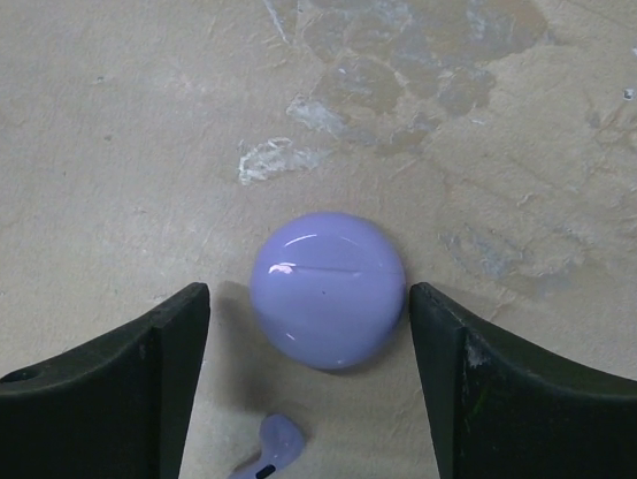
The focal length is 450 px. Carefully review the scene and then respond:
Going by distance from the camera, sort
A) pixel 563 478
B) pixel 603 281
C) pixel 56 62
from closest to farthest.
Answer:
pixel 563 478 → pixel 603 281 → pixel 56 62

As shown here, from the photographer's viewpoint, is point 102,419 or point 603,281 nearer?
point 102,419

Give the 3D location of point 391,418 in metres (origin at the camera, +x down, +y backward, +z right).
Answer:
(0.061, -0.153, 0.025)

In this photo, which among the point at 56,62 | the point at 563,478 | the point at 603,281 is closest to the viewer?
the point at 563,478

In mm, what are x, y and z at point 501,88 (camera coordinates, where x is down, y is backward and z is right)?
(-51, -153, 62)

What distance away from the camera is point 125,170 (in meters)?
0.165

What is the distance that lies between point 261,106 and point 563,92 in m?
0.103

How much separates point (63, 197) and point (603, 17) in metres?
0.200

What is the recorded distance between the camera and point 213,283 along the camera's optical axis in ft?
0.525

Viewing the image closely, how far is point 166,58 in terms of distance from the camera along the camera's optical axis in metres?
0.165

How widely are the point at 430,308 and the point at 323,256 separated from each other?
35 mm

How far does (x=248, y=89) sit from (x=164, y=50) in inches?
1.40

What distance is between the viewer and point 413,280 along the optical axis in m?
0.154

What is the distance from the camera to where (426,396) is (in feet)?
0.418

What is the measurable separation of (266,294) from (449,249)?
0.063 metres

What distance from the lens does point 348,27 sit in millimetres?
159

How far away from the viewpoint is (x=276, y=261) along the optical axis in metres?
0.140

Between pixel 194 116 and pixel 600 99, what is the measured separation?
139 mm

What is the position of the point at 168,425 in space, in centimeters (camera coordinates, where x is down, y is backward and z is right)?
(4.4, -10.6, -3.6)

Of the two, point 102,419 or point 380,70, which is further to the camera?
point 380,70

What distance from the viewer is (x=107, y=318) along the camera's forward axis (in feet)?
0.536

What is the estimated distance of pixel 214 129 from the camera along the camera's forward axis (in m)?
0.162
